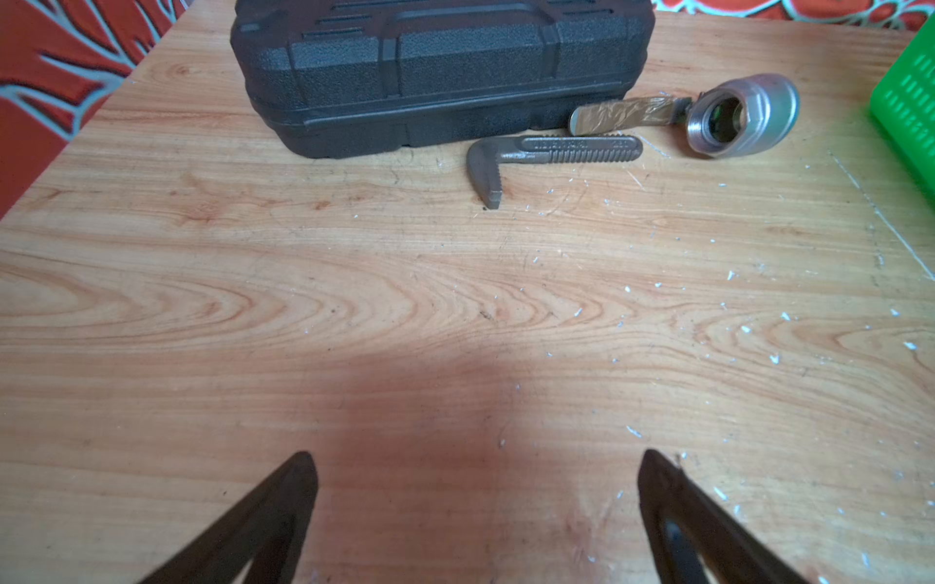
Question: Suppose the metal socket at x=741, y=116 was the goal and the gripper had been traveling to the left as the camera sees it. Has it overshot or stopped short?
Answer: Overshot.

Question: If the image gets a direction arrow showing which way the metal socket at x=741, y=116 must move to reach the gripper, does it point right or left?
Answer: Left.

